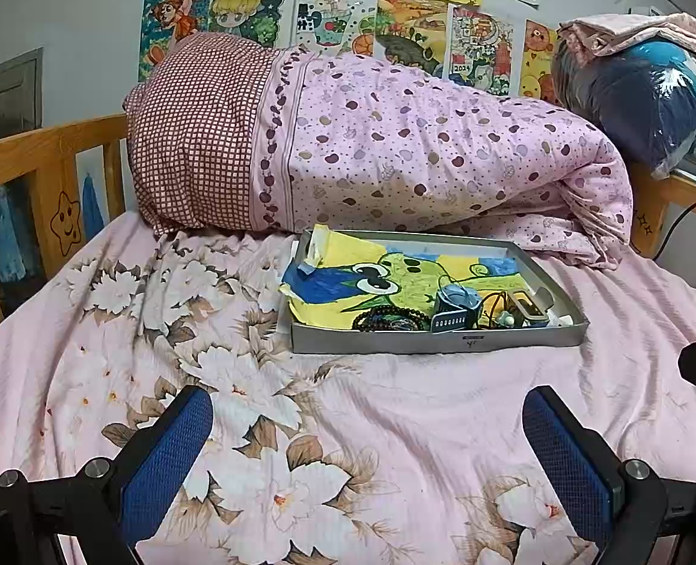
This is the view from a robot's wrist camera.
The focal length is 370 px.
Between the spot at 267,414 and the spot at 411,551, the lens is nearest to the spot at 411,551.
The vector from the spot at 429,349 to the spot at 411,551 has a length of 8.3 in.
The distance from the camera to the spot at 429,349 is 14.2 in.
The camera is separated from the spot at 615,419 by 10.5 in.
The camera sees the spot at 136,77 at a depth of 38.5 in.
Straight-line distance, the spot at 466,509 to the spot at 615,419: 7.3 in.
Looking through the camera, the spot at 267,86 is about 21.5 in away.
